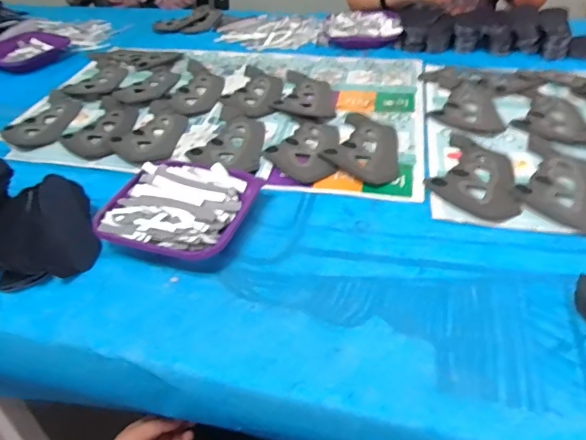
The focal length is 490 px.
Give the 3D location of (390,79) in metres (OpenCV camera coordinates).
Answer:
(0.199, -0.289, 1.029)

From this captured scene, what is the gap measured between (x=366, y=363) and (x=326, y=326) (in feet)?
0.194

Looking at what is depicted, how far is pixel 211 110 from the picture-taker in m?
0.912

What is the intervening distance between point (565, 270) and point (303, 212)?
0.321 meters

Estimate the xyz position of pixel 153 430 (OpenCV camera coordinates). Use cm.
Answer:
(-16.0, 24.2, 55.8)

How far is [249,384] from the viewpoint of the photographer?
1.573 ft

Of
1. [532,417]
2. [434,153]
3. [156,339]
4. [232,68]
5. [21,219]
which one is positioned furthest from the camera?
[232,68]

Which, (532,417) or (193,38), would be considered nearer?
(532,417)

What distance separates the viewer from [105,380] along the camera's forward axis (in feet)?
1.741

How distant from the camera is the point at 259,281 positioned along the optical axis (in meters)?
0.583

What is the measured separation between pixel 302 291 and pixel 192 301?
5.01 inches

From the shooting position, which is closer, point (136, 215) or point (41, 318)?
point (41, 318)

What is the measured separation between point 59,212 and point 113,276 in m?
0.122

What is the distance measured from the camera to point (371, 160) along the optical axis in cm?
77.1

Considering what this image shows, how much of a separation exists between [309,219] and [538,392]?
32.7 cm

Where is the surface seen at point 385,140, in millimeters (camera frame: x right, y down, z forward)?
(151, -131, 819)

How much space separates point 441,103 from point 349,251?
1.468ft

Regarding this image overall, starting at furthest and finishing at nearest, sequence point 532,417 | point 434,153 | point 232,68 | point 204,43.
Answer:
1. point 204,43
2. point 232,68
3. point 434,153
4. point 532,417

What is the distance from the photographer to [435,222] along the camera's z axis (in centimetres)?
65.6

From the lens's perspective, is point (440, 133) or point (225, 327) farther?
point (440, 133)

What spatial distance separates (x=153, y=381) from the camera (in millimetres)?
507

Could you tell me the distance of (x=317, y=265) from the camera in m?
0.603

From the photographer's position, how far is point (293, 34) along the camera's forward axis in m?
1.222
